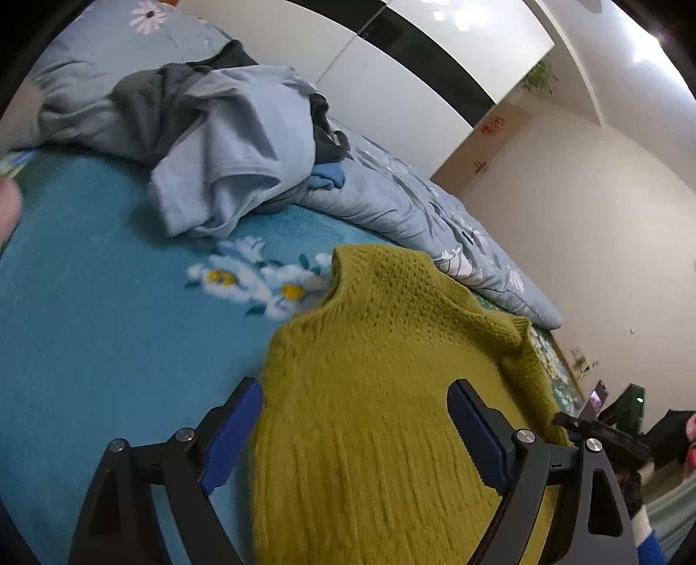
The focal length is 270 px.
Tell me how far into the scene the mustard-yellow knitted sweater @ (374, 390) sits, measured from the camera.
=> 19.5 cm
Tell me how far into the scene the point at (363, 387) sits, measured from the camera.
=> 19.2 cm
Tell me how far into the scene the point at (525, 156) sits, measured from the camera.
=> 212.5 cm
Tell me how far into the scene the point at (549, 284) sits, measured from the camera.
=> 182.9 cm
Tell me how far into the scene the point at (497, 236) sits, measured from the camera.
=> 236.8 cm
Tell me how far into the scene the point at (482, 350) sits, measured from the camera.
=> 33.9 cm
